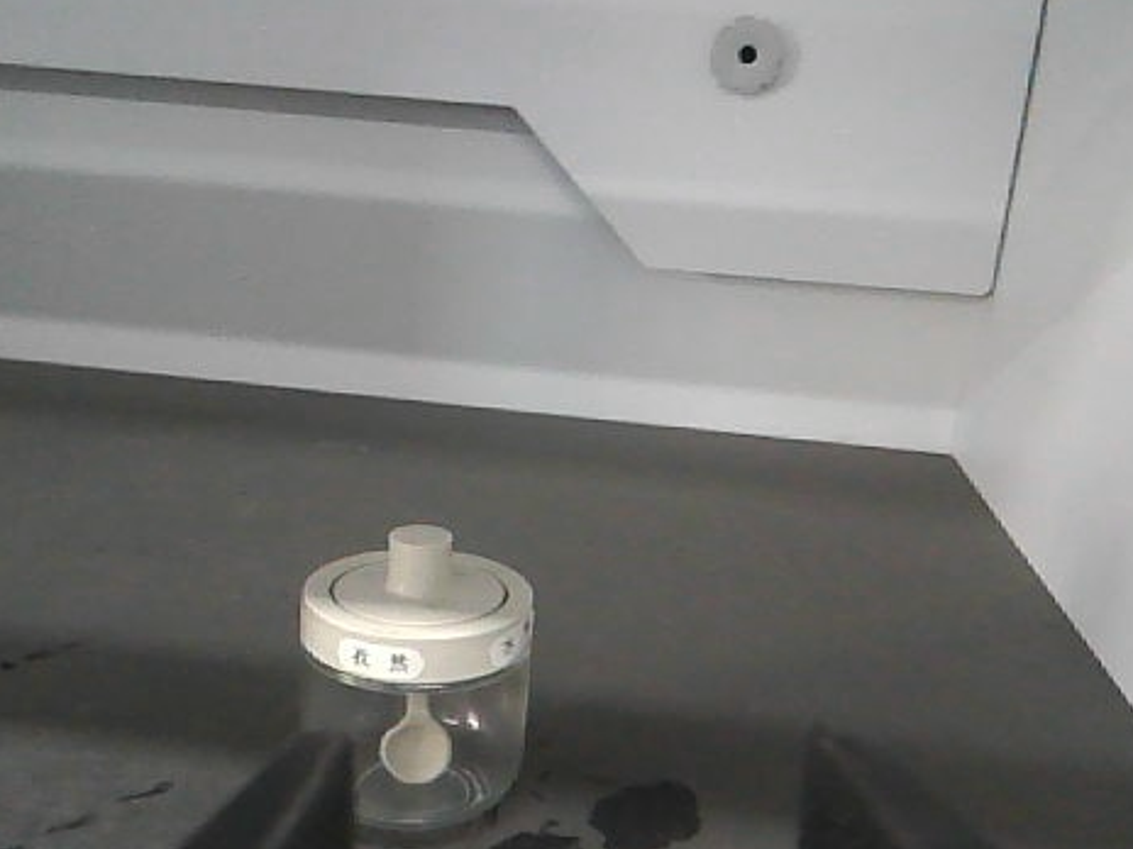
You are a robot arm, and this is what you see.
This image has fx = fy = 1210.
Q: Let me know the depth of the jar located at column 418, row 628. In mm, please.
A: I'd say 391 mm.
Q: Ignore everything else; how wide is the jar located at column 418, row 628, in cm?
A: 7.5 cm
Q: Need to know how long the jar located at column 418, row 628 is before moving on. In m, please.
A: Around 0.107 m, longest side.
